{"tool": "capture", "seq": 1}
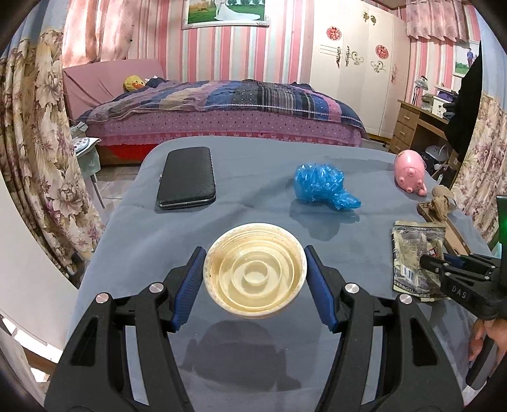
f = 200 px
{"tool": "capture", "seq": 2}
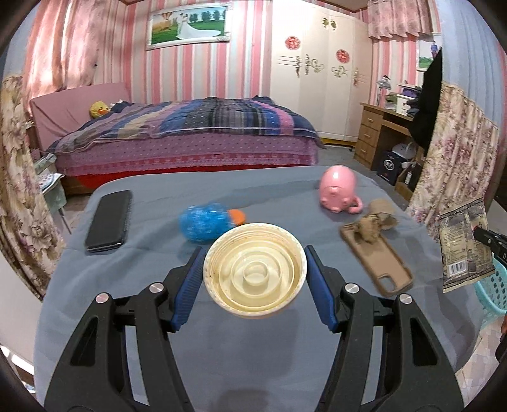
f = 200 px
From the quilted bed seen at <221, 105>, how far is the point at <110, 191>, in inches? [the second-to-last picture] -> roughly 37.7in
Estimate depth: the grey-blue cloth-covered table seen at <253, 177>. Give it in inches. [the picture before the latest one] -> It's roughly 11.9in from the lens.
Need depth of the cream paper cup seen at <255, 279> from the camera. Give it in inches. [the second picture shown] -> I'd say 4.1in.
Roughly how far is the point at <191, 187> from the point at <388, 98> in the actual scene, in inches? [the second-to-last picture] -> Straight line: 122.1in.
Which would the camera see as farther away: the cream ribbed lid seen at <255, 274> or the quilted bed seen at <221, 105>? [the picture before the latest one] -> The quilted bed is further away.
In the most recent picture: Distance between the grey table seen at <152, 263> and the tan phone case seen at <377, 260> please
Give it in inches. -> Around 13.1in.
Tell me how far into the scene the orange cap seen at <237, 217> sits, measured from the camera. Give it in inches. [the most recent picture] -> The depth is 12.5in.
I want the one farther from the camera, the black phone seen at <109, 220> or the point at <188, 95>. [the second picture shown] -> My answer is the point at <188, 95>.
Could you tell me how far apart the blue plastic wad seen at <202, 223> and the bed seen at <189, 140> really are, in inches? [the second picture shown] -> Around 39.6in.
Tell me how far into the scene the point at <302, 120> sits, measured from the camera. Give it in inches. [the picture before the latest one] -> The depth is 43.0in.
